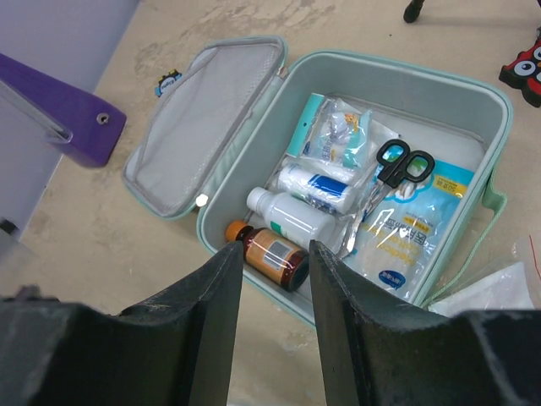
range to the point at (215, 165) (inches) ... 14.1
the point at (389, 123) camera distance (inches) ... 15.2
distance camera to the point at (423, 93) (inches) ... 13.0
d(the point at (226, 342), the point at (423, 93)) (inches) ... 12.5
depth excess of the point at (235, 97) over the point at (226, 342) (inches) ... 10.8
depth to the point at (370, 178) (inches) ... 14.0
